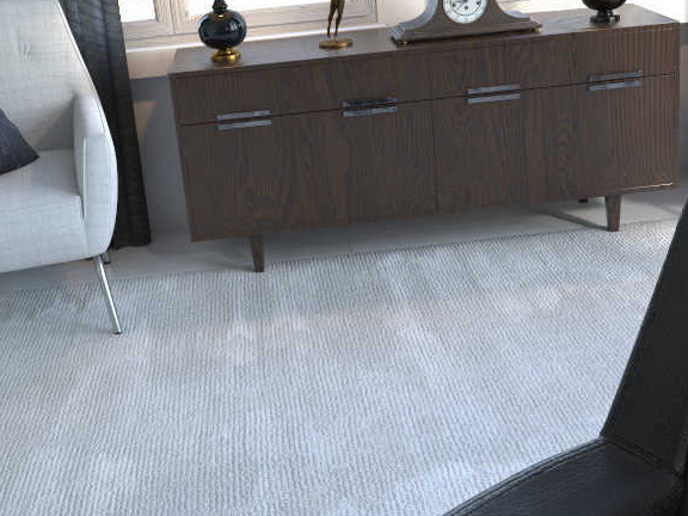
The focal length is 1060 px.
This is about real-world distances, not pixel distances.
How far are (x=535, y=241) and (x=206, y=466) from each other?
1347mm

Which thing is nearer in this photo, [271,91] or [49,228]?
[49,228]

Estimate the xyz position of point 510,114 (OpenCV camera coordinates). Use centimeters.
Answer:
(46, -40, 291)

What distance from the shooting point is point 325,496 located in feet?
6.55

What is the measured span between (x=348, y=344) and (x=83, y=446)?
670 mm

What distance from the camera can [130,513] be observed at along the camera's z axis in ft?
6.56

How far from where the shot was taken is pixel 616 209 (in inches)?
121

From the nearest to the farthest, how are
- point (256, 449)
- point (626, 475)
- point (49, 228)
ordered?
point (626, 475), point (256, 449), point (49, 228)

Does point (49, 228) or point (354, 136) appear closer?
point (49, 228)

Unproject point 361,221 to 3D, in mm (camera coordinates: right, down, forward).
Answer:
(49, -104, 2982)

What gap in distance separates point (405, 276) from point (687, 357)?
167cm

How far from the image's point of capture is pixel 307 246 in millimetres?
3215

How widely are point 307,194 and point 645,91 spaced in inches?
38.7

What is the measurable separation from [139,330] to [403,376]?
0.75 metres

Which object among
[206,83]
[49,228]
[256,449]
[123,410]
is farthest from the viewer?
[206,83]

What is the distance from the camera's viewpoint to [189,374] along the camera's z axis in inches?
97.8

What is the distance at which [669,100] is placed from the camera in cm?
294

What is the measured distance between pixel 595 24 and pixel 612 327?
0.90 m

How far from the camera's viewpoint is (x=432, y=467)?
2049mm

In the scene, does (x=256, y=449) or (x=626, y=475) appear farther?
(x=256, y=449)

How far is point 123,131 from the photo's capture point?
10.4 ft

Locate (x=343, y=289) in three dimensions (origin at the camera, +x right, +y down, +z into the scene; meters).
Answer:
(0.00, 0.08, 2.88)

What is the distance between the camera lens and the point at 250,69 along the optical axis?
2798 mm
